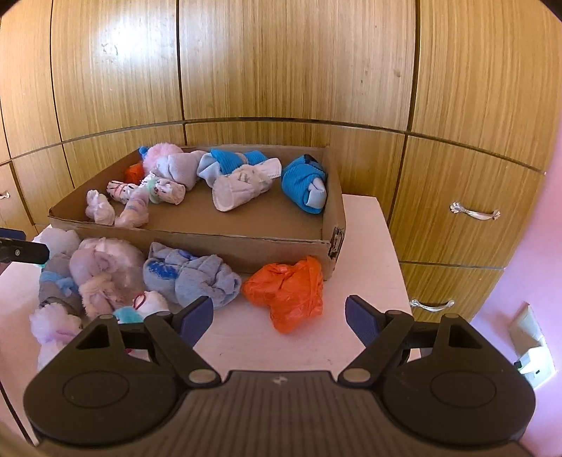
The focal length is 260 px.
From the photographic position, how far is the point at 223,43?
276mm

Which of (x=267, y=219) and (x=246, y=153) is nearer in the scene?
(x=267, y=219)

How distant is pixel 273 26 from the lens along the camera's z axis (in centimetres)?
25.5

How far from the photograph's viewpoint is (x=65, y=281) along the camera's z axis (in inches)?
5.69

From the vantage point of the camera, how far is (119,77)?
310 mm

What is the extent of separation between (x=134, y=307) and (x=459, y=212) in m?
0.476

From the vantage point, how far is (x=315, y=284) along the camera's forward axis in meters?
0.165

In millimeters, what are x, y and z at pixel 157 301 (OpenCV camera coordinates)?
(-81, 37, 153)

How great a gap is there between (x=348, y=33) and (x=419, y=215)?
0.310 metres

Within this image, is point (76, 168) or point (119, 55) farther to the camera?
point (76, 168)

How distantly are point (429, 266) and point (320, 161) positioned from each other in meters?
0.312

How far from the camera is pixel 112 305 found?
0.509 feet

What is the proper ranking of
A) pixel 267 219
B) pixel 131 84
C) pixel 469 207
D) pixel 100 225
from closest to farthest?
pixel 100 225 < pixel 267 219 < pixel 131 84 < pixel 469 207

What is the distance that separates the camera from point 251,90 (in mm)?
318

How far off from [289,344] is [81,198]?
31.1 cm

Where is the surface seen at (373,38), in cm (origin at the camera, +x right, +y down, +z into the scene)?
(12.0, -26.8, 24.5)

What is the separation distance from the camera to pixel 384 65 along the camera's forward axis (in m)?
0.267

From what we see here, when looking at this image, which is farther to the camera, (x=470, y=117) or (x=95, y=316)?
(x=470, y=117)

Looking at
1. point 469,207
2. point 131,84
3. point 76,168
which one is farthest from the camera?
point 76,168

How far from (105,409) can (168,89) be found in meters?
0.419

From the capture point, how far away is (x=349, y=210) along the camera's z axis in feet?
1.001

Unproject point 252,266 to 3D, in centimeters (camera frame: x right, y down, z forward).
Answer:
(-2.1, 1.7, 19.3)

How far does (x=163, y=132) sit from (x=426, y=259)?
0.535m
